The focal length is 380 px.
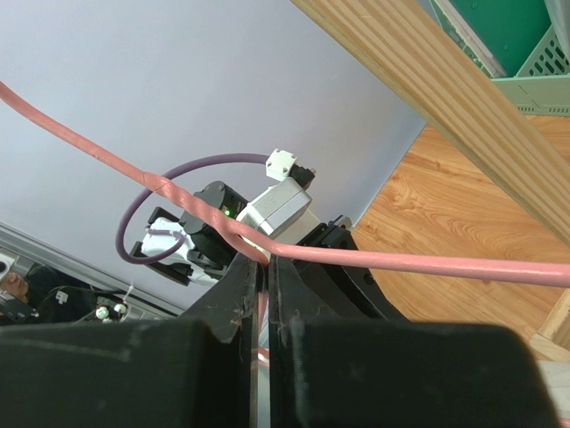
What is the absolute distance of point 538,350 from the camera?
15.66 inches

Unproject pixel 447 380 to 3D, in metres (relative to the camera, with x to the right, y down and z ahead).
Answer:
(0.013, 0.014, 0.032)

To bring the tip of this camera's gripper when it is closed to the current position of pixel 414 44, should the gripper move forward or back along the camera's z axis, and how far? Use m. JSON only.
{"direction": "forward", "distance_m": 0.100}

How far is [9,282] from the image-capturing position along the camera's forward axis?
0.714 metres

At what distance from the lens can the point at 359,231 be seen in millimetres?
845

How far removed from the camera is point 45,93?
681 mm

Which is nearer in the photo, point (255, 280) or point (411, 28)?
point (255, 280)

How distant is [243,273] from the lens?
0.376 ft

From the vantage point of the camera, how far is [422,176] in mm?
766

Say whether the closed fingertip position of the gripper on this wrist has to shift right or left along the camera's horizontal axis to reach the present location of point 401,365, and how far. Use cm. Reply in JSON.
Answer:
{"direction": "right", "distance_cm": 1.7}

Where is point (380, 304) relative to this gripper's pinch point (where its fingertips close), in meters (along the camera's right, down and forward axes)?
(0.080, 0.052, 0.143)

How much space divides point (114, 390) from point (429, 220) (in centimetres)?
71.2

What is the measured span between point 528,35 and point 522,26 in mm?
18

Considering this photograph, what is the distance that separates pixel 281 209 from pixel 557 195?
238mm

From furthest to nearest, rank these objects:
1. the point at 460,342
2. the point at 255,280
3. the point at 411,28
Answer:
the point at 411,28 > the point at 255,280 > the point at 460,342

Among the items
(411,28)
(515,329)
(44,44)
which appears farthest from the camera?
(44,44)

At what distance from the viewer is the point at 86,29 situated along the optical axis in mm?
671

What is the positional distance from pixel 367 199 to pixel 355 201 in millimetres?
29

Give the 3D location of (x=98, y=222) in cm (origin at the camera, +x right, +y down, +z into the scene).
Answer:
(-38.2, 1.8, 76.3)

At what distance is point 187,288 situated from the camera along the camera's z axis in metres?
0.854

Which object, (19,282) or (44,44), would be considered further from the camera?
(19,282)

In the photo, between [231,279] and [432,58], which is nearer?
[231,279]

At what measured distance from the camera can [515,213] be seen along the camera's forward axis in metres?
0.559

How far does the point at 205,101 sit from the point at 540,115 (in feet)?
1.912

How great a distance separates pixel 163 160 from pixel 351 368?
31.25 inches

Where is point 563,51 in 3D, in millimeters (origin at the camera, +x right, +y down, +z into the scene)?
(384, -225, 542)

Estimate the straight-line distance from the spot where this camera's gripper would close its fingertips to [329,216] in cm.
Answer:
76.4
